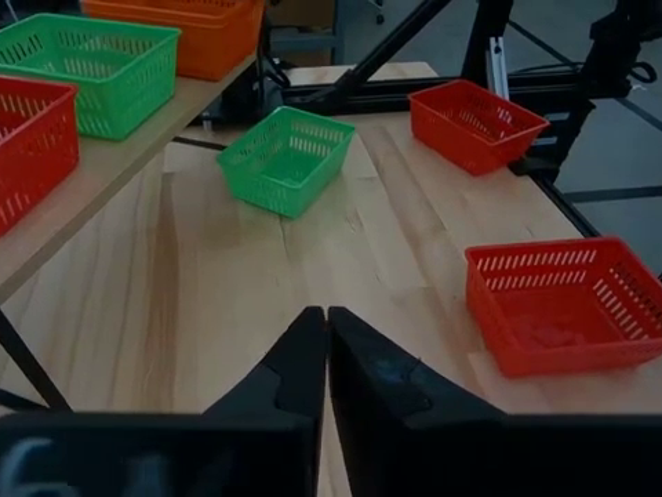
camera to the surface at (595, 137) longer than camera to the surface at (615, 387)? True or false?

true

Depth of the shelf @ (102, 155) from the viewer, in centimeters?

33.2

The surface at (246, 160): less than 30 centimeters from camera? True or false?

false

